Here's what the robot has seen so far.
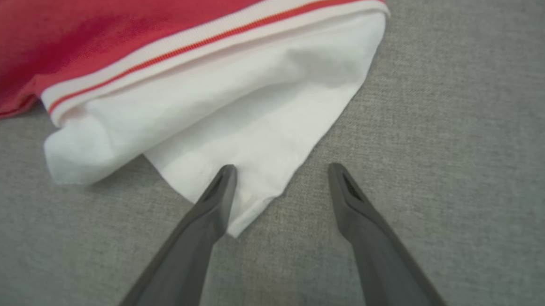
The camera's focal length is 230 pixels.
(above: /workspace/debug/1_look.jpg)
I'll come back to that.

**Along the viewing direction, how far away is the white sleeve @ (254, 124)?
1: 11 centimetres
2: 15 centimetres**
1

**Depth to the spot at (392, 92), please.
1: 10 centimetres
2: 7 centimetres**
1

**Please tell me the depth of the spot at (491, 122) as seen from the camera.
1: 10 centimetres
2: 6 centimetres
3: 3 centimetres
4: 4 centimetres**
1

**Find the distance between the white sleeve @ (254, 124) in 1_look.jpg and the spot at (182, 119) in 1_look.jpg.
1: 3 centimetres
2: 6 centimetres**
1

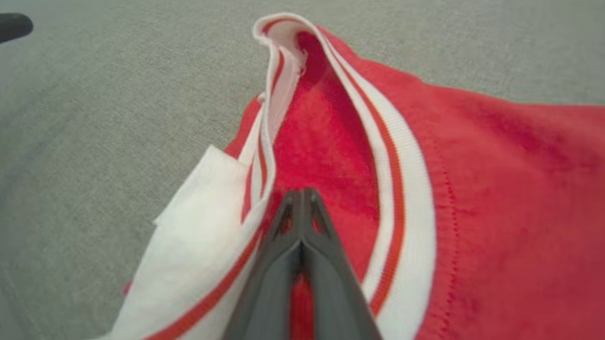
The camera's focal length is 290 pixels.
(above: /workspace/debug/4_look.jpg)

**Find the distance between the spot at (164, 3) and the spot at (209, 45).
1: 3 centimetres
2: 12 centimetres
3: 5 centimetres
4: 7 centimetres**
2

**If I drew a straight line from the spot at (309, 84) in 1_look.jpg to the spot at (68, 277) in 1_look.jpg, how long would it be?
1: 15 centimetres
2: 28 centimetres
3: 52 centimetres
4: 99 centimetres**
1

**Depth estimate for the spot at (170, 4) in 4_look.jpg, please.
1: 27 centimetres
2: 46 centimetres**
1

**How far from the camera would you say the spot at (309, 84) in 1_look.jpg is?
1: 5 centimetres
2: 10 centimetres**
2

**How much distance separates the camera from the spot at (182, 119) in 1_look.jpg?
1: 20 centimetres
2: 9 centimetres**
2

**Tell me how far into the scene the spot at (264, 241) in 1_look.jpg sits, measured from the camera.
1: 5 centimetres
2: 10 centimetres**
2

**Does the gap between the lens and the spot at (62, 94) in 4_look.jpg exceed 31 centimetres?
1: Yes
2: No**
2

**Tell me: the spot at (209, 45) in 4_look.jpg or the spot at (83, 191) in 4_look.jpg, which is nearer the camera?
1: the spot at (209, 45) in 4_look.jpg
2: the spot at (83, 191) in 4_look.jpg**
2

